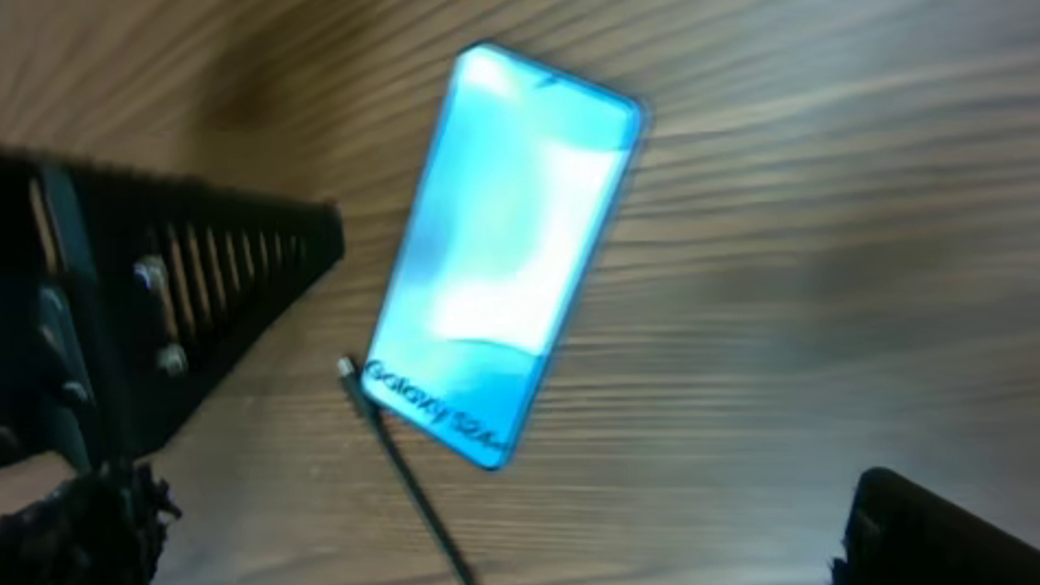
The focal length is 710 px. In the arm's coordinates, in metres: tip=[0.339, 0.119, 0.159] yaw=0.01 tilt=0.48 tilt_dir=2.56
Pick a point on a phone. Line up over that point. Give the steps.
Phone: at (539, 128)
Going straight down, the gripper lands at: (705, 268)
Error right in the image ≈ -0.060 m
Error up in the image ≈ 0.049 m
Image right, in the arm's axes = (cos(yaw), sin(yaw)) = (cos(0.01), sin(0.01)) = (1.000, 0.010)
Image up, in the arm's axes = (-sin(yaw), cos(yaw)) = (-0.010, 1.000)
Move = error right × image right + error up × image up = -0.060 × (1.000, 0.010) + 0.049 × (-0.010, 1.000) = (-0.060, 0.048) m
Goal = tip + move = (0.339, 0.119) + (-0.060, 0.048) = (0.279, 0.167) m
Length of the move = √((-0.060)² + 0.048²) = 0.077 m
Lined up before the move (within 0.02 m)? 0.077 ≥ 0.02, so no
